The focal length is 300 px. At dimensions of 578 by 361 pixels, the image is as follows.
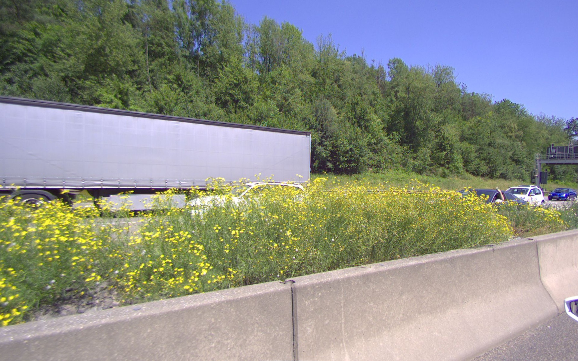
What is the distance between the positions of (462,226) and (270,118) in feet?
96.4

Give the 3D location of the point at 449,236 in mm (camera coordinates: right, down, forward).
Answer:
(1622, 526, 3041)

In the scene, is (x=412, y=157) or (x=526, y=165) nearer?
(x=412, y=157)

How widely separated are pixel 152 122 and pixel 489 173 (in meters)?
68.2

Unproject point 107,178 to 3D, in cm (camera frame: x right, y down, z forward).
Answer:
(-685, -14, 1102)

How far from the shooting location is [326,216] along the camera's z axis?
3.07 meters

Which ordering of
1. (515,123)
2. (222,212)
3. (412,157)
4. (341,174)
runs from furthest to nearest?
(515,123) > (412,157) > (341,174) > (222,212)

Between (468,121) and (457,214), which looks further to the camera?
(468,121)

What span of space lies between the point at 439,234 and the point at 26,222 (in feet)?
11.9

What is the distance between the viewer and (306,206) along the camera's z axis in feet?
10.5

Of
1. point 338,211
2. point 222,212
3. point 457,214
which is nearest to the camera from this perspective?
point 222,212

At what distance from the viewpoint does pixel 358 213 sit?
2.82m

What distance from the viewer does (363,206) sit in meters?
2.93

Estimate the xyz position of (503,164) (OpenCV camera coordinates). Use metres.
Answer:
(43.59, -3.64, 60.85)

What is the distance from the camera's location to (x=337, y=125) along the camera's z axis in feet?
119

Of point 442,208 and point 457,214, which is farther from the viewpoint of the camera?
point 457,214

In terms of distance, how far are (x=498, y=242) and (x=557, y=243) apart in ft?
4.93

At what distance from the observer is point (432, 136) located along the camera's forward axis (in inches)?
1962

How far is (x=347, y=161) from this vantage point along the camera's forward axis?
118ft

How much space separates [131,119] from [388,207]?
11.3 meters

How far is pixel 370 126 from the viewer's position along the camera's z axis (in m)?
42.9

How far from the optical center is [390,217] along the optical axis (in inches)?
115

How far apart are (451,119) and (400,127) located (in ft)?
43.0
